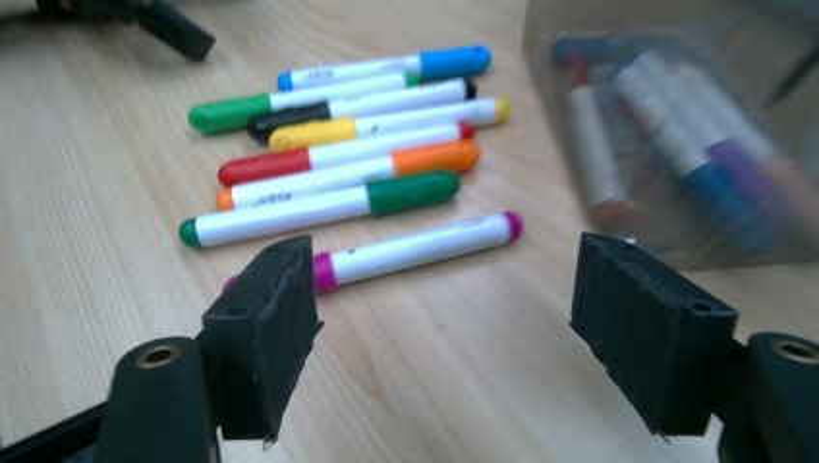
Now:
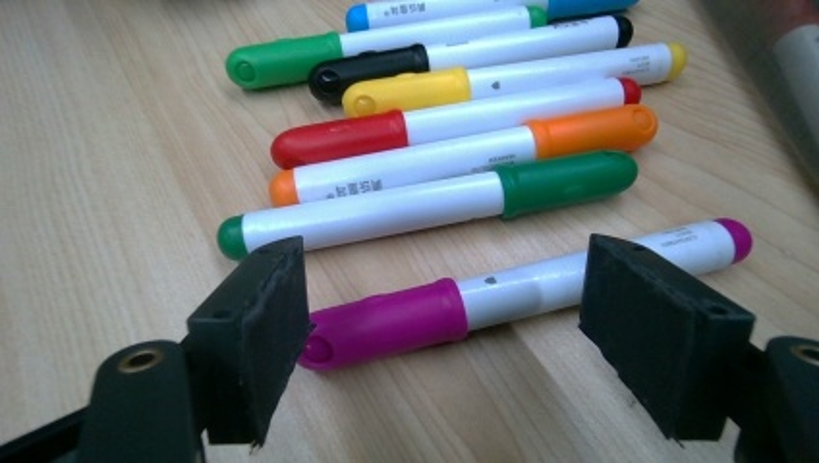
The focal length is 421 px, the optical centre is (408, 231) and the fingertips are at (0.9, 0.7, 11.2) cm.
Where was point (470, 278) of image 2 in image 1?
[341, 251]
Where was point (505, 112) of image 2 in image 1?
[378, 146]
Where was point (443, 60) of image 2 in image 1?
[340, 111]
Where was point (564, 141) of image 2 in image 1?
[412, 165]
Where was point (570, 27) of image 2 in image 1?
[430, 87]
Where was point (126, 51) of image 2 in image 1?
[114, 106]
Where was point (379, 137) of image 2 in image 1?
[292, 165]
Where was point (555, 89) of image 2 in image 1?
[414, 130]
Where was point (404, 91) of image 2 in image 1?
[311, 133]
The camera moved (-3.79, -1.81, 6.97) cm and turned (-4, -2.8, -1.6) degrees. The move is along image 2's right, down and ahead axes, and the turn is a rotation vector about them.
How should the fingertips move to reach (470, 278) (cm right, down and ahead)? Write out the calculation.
In image 1: (341, 251)
Lens distortion: small
With the camera's turn undone = (341, 251) rotated by (4, 2.8, 1.6) degrees = (362, 220)
Shift in x = 362 - 470 = -108 px
Pixels from centre = 362 - 408 = -46 px
Depth = (focal length * move right - pixels from centre * move ahead) / shift = (421 * (-3.79) - (-46) * 6.97) / (-108) = (-1595.59 - (-320.62)) / (-108) = -1274.97 / (-108) = 11.8 cm
Right of the camera = (x - centre x) * depth / focal length = (470 - 408) * 11.8 / 421 = 1.7 cm
Down from the camera = (y - centre y) * depth / focal length = (278 - 231) * 11.8 / 421 = 1.3 cm
From the fingertips = (right, down, depth) - fingertips = (1.7, 1.3, 11.8) - (0.9, 0.7, 11.2) = (0.8, 0.6, 0.6) cm
Would the fingertips close on that exact spot? yes
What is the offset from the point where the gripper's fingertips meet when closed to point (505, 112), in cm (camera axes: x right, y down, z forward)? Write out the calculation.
In image 1: (378, 146)
Lens distortion: small
With the camera's turn undone = (378, 146) rotated by (4, 2.8, 1.6) degrees = (401, 115)
Shift in x = 401 - 505 = -104 px
Pixels from centre = 401 - 408 = -7 px
Depth = (focal length * move right - pixels from centre * move ahead) / shift = (421 * (-3.79) - (-7) * 6.97) / (-104) = (-1595.59 - (-48.79)) / (-104) = -1546.8 / (-104) = 14.9 cm
Right of the camera = (x - centre x) * depth / focal length = (505 - 408) * 14.9 / 421 = 3.4 cm
Down from the camera = (y - centre y) * depth / focal length = (112 - 231) * 14.9 / 421 = -4.2 cm
From the fingertips = (right, down, depth) - fingertips = (3.4, -4.2, 14.9) - (0.9, 0.7, 11.2) = (2.5, -4.9, 3.7) cm
Would the fingertips close on that exact spot? no
